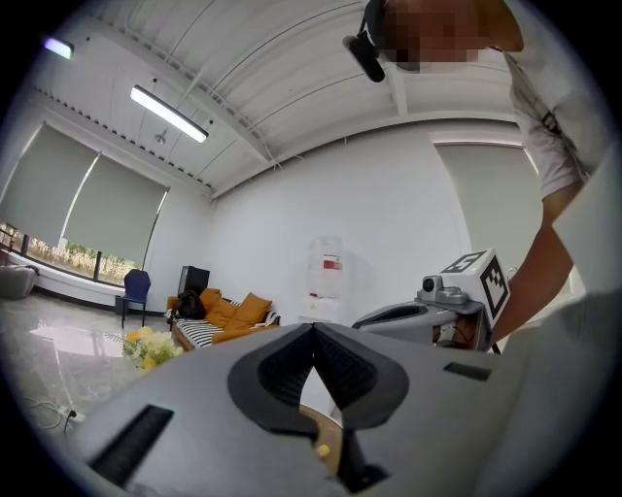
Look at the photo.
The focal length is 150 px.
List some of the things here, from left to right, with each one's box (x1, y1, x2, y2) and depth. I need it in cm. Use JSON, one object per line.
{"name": "black backpack", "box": [171, 290, 206, 319], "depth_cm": 144.1}
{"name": "black speaker", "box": [178, 266, 210, 295], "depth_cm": 218.0}
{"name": "orange cushion", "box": [199, 288, 222, 314], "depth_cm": 189.7}
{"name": "orange cushion", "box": [206, 298, 238, 328], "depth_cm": 155.1}
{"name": "orange cushion", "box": [234, 293, 272, 328], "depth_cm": 140.6}

